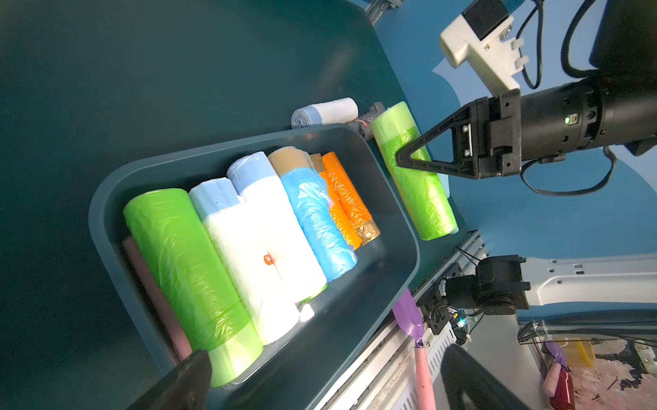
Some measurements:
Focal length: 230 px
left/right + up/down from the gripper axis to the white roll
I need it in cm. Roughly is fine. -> Centering the claw on the white roll means moving it 1 centimeter to the right and 7 centimeters up.
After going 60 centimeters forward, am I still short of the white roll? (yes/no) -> No
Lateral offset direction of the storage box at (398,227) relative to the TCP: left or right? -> Measured against the claw, the storage box lies right.
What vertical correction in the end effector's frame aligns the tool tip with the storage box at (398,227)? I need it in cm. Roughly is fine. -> The TCP, moving up or down in the end effector's frame to center on the storage box at (398,227), needs to go 10 centimeters down.
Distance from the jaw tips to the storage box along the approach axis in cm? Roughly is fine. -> The approach depth from the fingertips to the storage box is about 28 centimeters.
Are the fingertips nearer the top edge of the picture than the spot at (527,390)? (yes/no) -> Yes.
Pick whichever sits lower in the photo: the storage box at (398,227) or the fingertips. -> The fingertips are lower in the photo.
